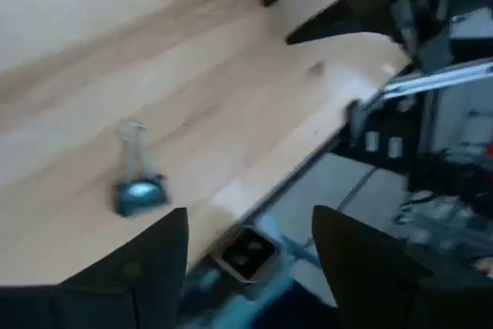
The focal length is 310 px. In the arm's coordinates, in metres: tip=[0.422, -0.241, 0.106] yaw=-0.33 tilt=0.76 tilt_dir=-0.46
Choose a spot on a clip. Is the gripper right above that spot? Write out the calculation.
Clip: pixel (136, 179)
Spot straight below the gripper: (118, 142)
Gap right in the image ~ 0.008 m
Gap up in the image ~ -0.026 m
Image right, in the arm's axes = (cos(yaw), sin(yaw)) = (cos(-0.33), sin(-0.33)) = (0.946, -0.324)
Image up, in the arm's axes = (-sin(yaw), cos(yaw)) = (0.324, 0.946)
Move = gap right * image right + gap up * image up = 0.008 * (0.946, -0.324) + (-0.026) * (0.324, 0.946) = (-0.001, -0.027) m
New position = tip + move = (0.422, -0.241) + (-0.001, -0.027) = (0.421, -0.268) m
Length of the move = sqrt((-0.001)**2 + (-0.027)**2) = 0.027 m
Lined up (within 0.02 m)? 0.027 >= 0.02, so no
